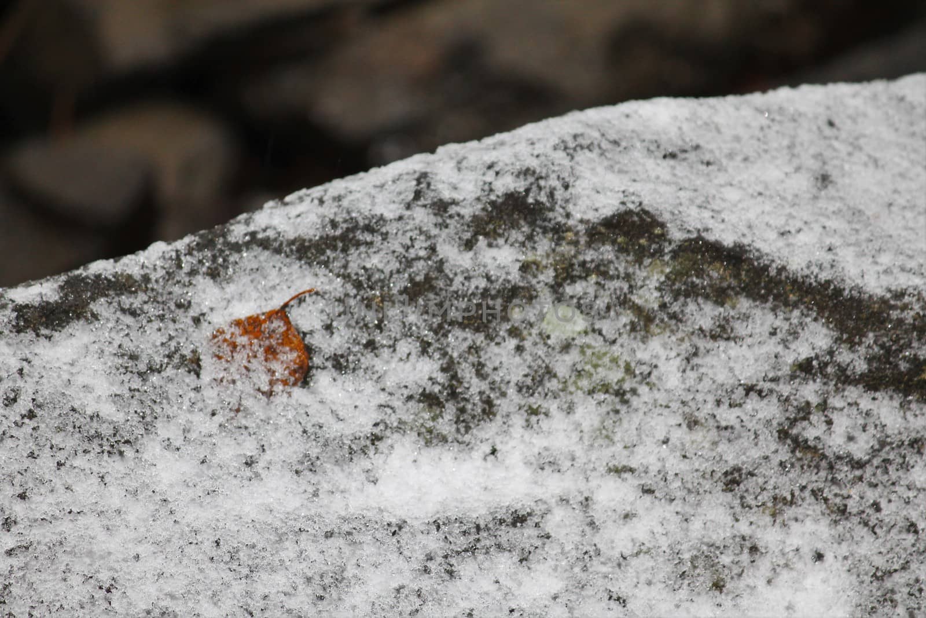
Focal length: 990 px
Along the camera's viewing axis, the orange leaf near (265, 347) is 15.9 inches out.
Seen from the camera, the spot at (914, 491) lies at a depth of 15.9 inches.
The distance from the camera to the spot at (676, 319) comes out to 16.2 inches.
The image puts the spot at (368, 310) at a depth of 16.2 inches.
